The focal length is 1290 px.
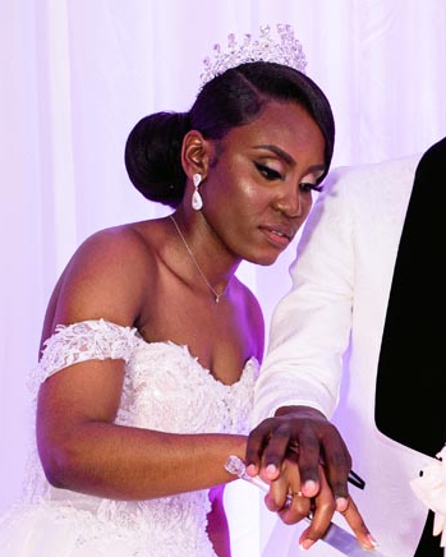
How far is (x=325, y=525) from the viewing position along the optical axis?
1694 millimetres

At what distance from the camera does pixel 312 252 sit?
8.45 feet

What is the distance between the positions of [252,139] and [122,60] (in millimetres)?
1018

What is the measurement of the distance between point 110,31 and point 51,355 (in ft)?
4.46

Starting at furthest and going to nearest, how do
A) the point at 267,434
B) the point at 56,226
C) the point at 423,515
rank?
the point at 56,226 > the point at 423,515 > the point at 267,434

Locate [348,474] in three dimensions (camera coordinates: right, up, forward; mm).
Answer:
(172, -270, 1753)

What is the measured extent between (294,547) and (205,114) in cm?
91

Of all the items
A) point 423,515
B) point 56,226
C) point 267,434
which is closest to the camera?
point 267,434

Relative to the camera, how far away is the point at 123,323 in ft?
8.17

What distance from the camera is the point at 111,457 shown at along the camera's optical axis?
2.29 m

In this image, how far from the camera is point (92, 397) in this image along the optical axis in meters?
2.36

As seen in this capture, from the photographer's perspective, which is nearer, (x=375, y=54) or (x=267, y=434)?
(x=267, y=434)

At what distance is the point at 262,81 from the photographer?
2.66 metres

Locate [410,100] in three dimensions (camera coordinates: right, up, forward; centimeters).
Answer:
(52, 49, 355)

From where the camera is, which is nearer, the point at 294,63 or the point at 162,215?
the point at 294,63

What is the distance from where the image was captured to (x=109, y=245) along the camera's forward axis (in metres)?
2.55

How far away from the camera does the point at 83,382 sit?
2.36 m

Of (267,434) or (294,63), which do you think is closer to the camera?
(267,434)

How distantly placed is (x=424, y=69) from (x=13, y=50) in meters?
1.11

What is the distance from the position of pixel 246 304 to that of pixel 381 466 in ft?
1.83

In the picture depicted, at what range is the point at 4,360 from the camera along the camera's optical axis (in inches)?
136

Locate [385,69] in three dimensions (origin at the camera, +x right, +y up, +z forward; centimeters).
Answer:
(44, 57, 352)

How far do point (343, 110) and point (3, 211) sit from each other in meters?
0.95
